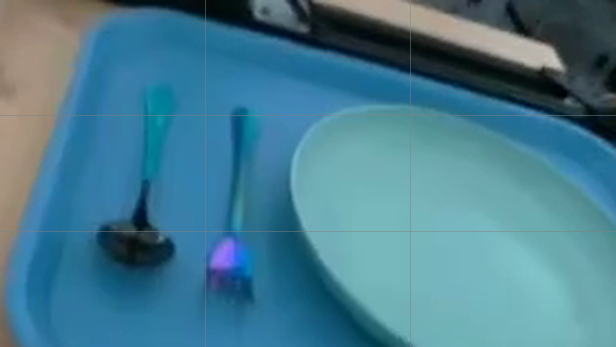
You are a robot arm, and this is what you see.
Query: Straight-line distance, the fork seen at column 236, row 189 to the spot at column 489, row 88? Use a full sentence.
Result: distance from the fork seen at column 236, row 189 to the spot at column 489, row 88 is roughly 292mm
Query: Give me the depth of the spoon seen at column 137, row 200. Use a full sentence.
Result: Looking through the camera, the spoon seen at column 137, row 200 is about 403mm away.
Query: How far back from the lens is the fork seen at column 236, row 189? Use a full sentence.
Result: The fork seen at column 236, row 189 lies at roughly 438mm from the camera.
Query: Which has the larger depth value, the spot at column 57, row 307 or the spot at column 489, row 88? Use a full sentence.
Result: Of the two, the spot at column 57, row 307 and the spot at column 489, row 88, the farther is the spot at column 489, row 88.
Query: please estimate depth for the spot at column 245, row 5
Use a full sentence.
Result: From the viewpoint of this photo, the spot at column 245, row 5 is 578mm away.
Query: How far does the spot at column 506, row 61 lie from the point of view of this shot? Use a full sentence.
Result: The photo places the spot at column 506, row 61 at a depth of 692mm.
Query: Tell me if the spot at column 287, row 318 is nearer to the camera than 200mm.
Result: No.
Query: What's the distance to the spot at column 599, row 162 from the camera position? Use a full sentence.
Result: The photo places the spot at column 599, row 162 at a depth of 614mm.
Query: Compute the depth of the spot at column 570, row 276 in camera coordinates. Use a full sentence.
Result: From the viewpoint of this photo, the spot at column 570, row 276 is 482mm away.
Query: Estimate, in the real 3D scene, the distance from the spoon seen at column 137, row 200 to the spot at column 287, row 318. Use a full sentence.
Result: The straight-line distance between the spoon seen at column 137, row 200 and the spot at column 287, row 318 is 108mm.
